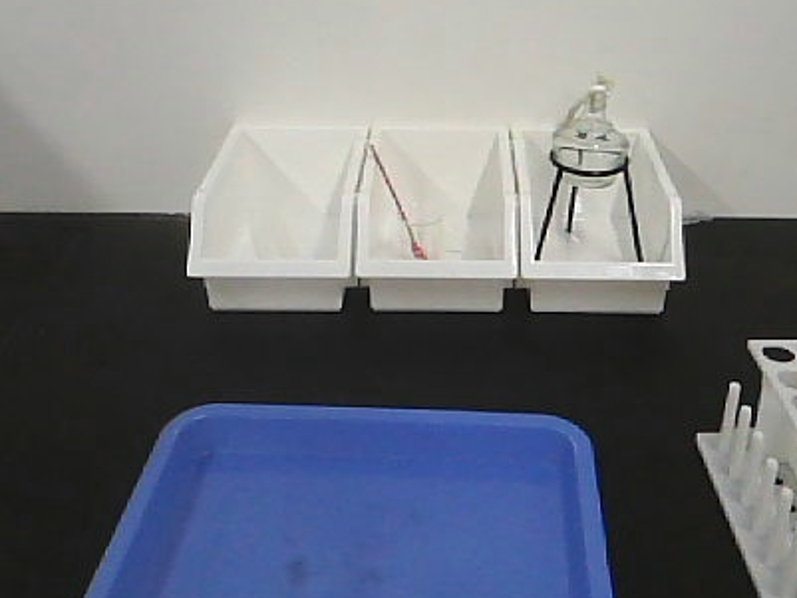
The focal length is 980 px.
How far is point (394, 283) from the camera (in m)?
0.938
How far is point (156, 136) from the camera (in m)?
1.112
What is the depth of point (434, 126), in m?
1.101
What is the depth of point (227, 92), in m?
1.091
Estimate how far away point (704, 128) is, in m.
1.097
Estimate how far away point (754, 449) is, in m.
0.713
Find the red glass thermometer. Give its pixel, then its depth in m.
(414, 243), 1.041 m
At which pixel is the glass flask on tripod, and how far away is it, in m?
(591, 149), 1.005 m
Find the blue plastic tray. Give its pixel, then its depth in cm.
(247, 511), 72.6 cm
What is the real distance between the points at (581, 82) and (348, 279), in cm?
34.9
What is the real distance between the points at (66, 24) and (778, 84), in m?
0.786
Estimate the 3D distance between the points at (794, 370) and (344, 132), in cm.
56.2
